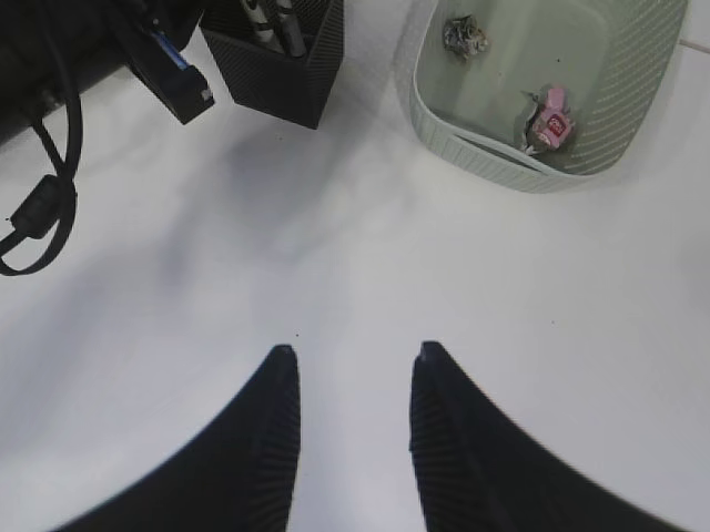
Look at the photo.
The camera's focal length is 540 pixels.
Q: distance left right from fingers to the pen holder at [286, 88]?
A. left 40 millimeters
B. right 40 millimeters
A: A
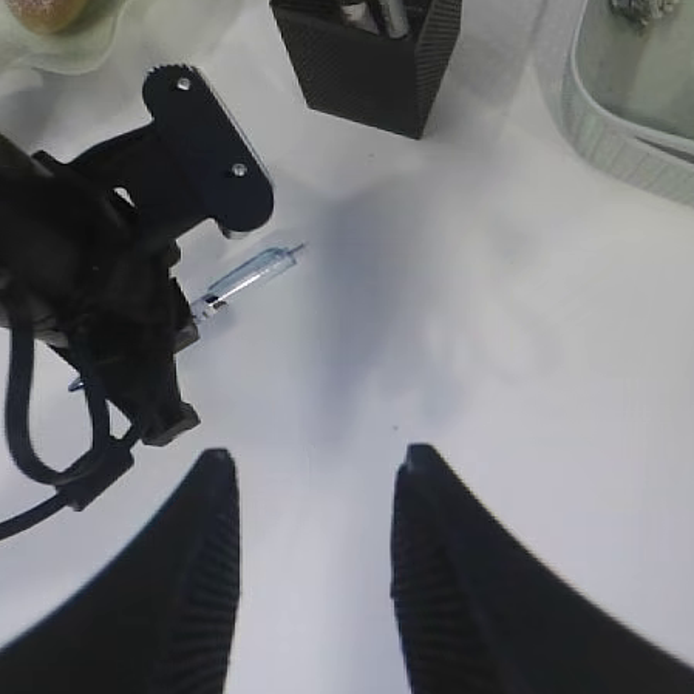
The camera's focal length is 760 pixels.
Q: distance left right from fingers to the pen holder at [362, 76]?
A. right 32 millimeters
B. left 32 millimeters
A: A
